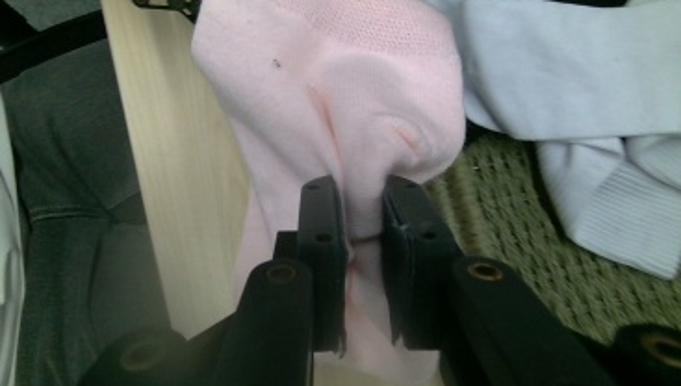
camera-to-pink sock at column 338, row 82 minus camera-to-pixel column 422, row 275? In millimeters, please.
40 mm.
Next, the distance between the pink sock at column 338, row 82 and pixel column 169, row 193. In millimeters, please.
218 mm.
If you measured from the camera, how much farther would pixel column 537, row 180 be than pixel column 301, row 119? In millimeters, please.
140 mm.
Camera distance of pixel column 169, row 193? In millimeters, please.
292 mm.
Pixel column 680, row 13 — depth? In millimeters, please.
235 mm.
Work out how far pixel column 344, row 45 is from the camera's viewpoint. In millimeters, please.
114 mm.
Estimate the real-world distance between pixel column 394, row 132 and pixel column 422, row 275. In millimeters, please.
47 mm.
